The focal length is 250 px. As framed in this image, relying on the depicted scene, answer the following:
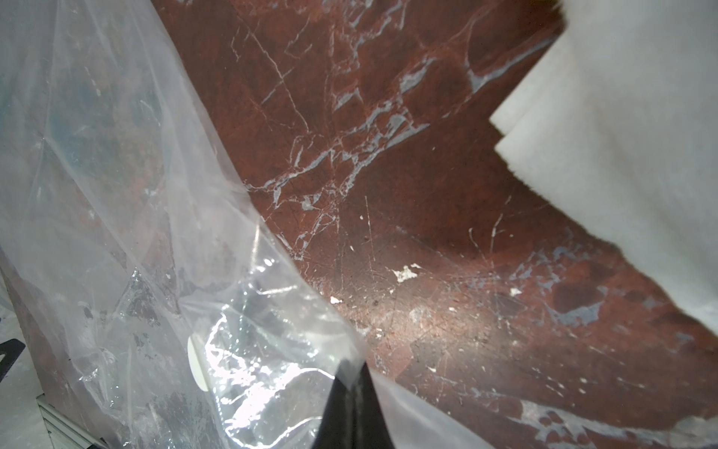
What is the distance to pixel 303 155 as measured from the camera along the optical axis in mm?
153

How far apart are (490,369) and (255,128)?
19.0 cm

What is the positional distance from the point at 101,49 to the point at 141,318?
0.245 meters

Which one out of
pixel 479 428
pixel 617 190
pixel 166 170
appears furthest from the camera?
pixel 166 170

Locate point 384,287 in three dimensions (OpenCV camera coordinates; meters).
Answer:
(0.019, 0.034, 0.149)

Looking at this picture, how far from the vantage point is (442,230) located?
0.128 meters

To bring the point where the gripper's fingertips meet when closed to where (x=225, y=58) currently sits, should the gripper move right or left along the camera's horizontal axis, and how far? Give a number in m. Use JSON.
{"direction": "left", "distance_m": 0.082}

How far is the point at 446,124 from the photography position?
0.118 metres

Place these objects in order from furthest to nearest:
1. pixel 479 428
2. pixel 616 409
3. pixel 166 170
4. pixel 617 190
pixel 166 170 → pixel 479 428 → pixel 616 409 → pixel 617 190

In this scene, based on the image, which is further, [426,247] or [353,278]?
[353,278]

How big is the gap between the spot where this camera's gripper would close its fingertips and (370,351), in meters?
0.072

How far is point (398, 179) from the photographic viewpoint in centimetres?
13.2

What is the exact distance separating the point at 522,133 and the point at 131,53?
276 millimetres

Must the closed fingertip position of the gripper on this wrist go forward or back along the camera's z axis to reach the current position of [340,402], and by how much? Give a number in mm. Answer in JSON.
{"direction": "back", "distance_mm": 24}

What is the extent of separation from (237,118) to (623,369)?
0.239 metres

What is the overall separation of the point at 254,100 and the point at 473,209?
14.2 centimetres

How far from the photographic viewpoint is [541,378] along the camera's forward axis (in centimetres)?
12.4

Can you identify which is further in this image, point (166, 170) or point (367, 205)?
point (166, 170)

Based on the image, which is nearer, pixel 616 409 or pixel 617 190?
pixel 617 190

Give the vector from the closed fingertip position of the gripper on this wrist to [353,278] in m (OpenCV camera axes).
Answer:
(0.000, -0.020, 0.061)

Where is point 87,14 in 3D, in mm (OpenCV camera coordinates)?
(-221, -164, 209)

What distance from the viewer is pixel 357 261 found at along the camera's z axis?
6.01 inches

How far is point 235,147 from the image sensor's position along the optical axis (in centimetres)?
17.3

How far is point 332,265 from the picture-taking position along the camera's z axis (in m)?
0.161

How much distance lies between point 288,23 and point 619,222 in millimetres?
174

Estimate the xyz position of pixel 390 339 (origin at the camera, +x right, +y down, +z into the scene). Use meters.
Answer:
(0.023, 0.065, 0.154)

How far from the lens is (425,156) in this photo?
0.125 m
